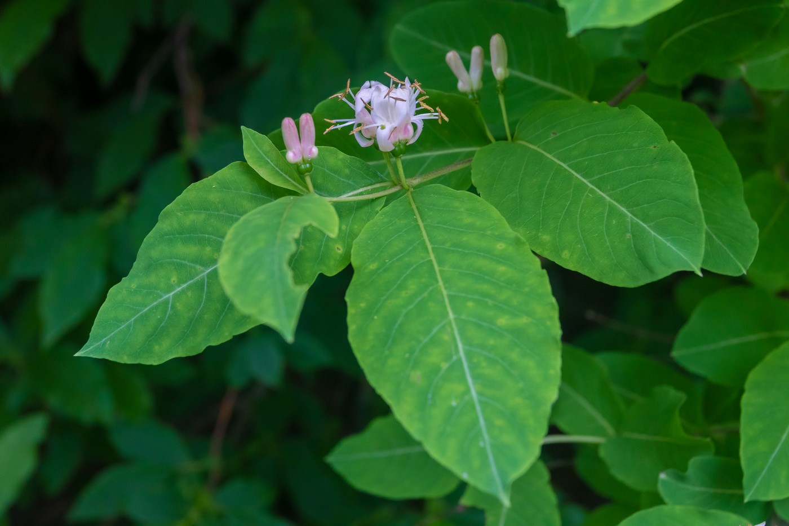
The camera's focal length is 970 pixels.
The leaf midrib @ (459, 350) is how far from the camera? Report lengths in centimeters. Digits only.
18.0
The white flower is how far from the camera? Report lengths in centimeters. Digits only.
20.5
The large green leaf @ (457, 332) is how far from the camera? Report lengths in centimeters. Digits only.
18.2
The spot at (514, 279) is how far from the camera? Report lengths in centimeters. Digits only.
18.6
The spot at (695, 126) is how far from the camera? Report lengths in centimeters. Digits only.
22.7
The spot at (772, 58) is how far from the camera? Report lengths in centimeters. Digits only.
24.3
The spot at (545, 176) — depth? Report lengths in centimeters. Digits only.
20.5
